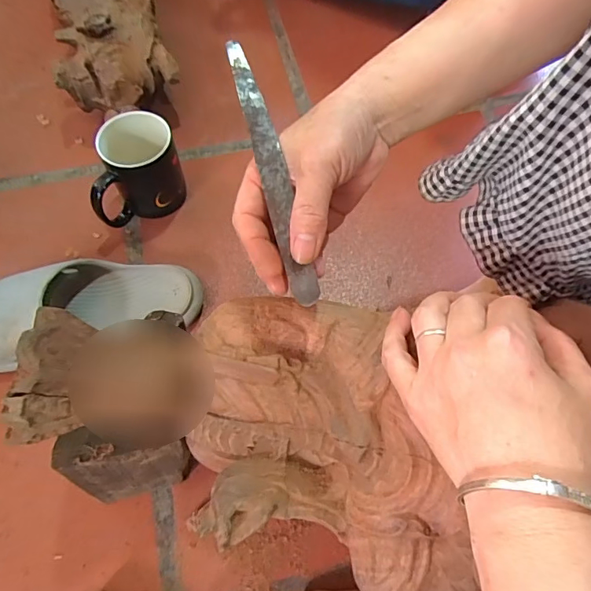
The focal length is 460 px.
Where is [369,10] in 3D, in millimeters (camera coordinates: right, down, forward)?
(110, -421, 673)

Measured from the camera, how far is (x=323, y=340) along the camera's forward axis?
31.9 centimetres

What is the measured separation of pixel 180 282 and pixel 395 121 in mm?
300

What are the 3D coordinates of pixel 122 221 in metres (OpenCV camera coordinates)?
(-0.204, -0.087, 0.536)

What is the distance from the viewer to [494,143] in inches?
10.91

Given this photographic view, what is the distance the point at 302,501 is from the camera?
306mm

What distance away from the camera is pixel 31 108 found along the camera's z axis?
2.045 feet

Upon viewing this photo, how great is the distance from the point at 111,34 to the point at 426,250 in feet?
1.529

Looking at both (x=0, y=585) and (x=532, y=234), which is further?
(x=0, y=585)

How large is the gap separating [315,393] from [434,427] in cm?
10.1

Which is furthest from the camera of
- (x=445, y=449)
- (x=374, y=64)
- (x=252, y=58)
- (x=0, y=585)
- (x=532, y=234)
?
(x=252, y=58)

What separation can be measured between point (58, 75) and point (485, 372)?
57.9cm

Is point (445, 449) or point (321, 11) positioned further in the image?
point (321, 11)

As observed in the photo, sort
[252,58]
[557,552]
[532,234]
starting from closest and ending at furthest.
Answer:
[557,552], [532,234], [252,58]

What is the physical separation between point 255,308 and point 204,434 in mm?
94

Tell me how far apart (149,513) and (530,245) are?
404 mm

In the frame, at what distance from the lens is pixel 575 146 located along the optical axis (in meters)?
0.251

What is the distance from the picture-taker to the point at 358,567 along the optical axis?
0.300 meters

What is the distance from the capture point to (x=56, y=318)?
29.0cm

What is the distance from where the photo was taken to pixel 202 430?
12.42 inches

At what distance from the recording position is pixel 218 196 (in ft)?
1.883

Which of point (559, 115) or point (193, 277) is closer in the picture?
point (559, 115)

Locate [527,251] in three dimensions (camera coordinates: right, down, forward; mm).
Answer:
(167, -31, 326)
